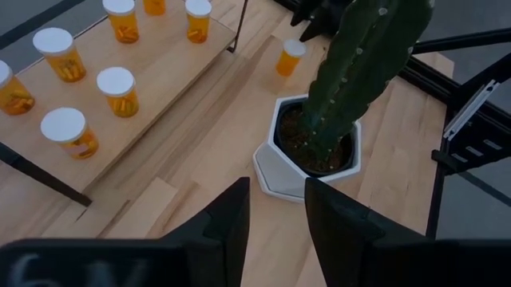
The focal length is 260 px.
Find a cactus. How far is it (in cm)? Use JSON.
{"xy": [384, 24], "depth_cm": 18.8}
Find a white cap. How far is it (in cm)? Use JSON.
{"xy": [62, 123], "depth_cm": 30.0}
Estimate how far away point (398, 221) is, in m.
0.487
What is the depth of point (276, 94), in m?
0.541
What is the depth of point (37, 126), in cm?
35.7
